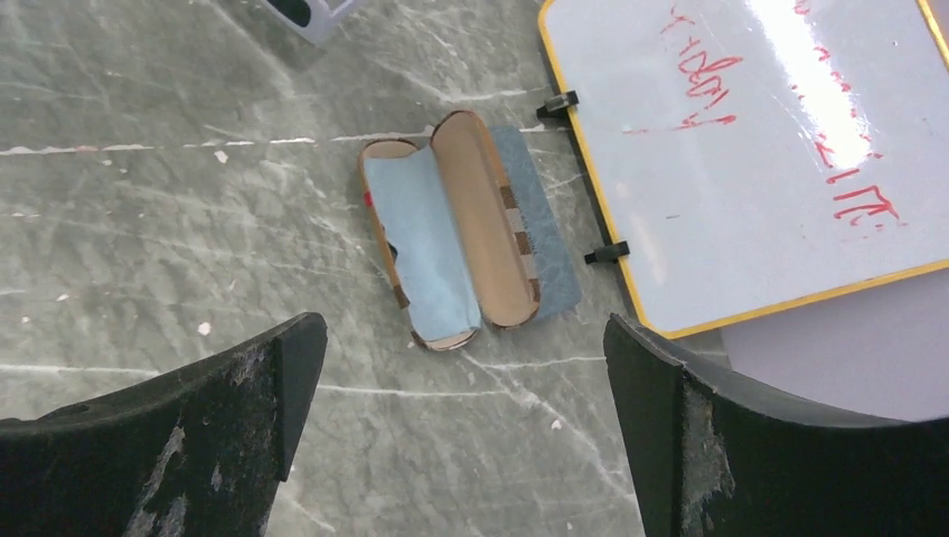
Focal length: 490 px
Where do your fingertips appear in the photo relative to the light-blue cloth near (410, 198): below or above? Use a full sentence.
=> In the photo, the fingertips are below the light-blue cloth near (410, 198).
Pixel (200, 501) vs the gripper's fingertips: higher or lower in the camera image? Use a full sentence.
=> In the camera image, pixel (200, 501) appears lower than the gripper's fingertips.
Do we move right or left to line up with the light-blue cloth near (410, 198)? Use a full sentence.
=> To line up with the light-blue cloth near (410, 198), the gripper must shift left.
